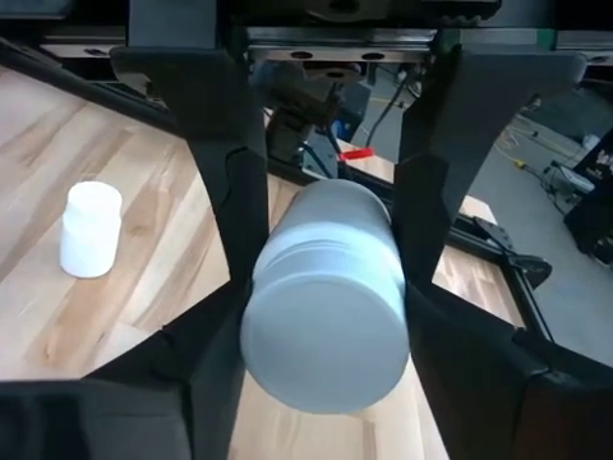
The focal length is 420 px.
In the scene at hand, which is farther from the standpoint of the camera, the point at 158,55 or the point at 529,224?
the point at 529,224

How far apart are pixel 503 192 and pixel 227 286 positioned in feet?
11.29

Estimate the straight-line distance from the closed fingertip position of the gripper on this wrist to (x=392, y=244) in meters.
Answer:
0.02

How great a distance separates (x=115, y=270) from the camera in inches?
13.57

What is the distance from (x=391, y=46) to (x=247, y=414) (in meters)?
0.27

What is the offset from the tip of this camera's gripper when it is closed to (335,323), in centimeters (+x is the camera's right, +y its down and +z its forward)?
(-0.1, 0.1, -2.2)

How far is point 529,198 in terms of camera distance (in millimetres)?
3275

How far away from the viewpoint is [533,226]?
291.3cm

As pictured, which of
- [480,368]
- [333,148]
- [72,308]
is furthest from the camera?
[333,148]

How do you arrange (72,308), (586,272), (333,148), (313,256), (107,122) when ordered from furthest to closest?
(586,272) > (333,148) > (107,122) > (72,308) > (313,256)

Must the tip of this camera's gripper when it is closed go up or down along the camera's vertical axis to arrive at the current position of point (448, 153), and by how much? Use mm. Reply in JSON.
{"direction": "up", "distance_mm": 38}

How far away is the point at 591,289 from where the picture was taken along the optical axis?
2583mm

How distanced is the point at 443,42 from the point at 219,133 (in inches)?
2.36

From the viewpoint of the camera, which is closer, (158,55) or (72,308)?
(158,55)

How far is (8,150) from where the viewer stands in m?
0.39

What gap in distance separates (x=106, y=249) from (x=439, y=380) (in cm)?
29.7

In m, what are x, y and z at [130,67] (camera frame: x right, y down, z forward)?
(-0.041, -0.038, 0.096)

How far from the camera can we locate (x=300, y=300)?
0.09 metres

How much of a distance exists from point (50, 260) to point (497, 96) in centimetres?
34.2

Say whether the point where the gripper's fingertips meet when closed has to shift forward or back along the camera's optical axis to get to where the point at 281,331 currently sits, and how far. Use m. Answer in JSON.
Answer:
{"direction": "back", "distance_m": 0.022}

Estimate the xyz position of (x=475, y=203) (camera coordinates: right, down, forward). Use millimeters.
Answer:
(297, -46, 740)

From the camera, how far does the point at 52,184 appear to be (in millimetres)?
384

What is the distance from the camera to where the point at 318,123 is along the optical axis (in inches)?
20.32

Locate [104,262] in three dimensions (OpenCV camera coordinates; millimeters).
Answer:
(-161, 26, 326)

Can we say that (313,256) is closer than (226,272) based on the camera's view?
Yes

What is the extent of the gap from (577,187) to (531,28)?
4104mm

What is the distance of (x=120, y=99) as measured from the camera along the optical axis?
50.9 cm
